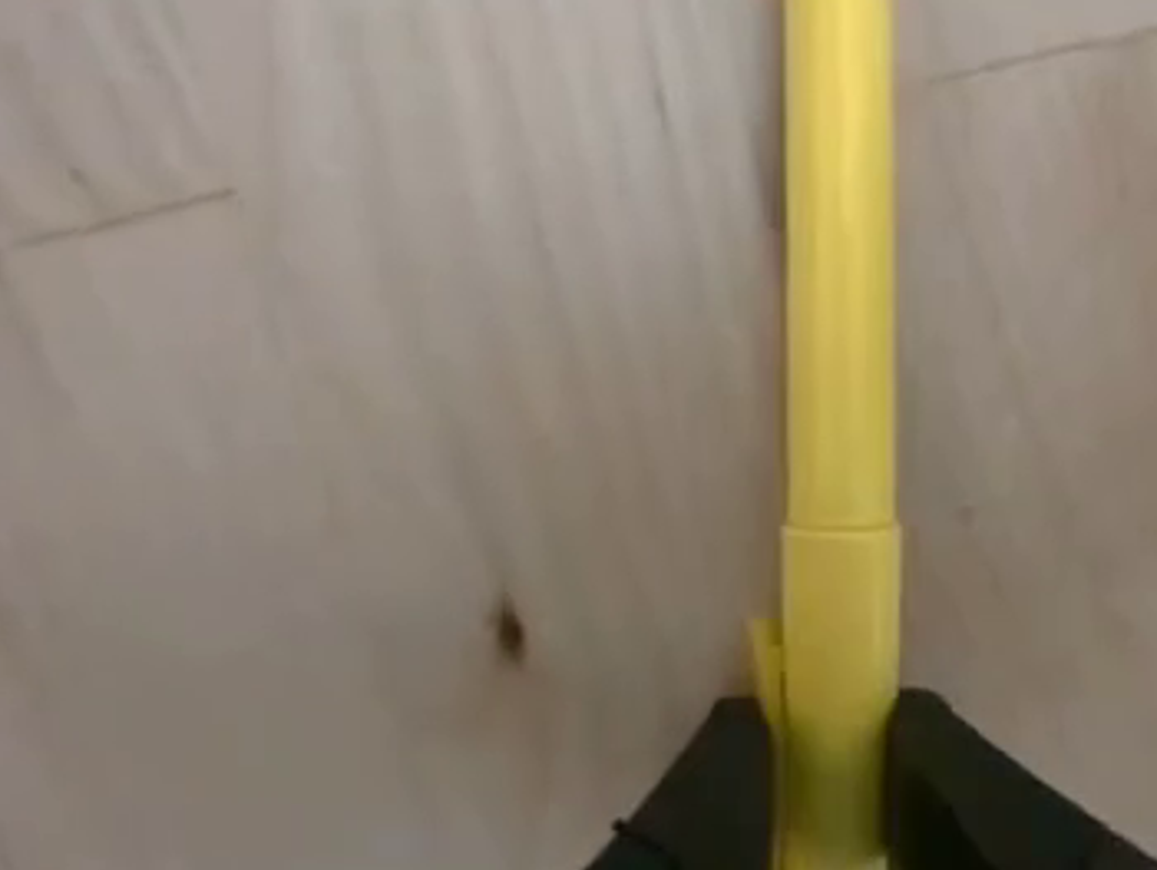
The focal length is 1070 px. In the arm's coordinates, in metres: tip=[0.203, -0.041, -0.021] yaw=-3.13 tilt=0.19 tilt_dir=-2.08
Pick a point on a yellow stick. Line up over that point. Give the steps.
Yellow stick: pixel (828, 673)
Going straight down, the gripper lands at: (824, 735)
Offset right in the picture ≈ -0.002 m
Offset up in the picture ≈ 0.010 m
Picture right, in the arm's axes = (cos(yaw), sin(yaw)) = (cos(-3.13), sin(-3.13)) = (-1.000, -0.012)
Picture up, in the arm's axes = (-sin(yaw), cos(yaw)) = (0.012, -1.000)
Move = offset right × picture right + offset up × picture up = -0.002 × (-1.000, -0.012) + 0.010 × (0.012, -1.000) = (0.002, -0.010) m
New position = tip + move = (0.203, -0.041) + (0.002, -0.010) = (0.205, -0.051) m
Distance to move = √(0.002² + (-0.010)²) = 0.010 m
Lined up before the move (within 0.02 m)? 0.010 < 0.02, so yes
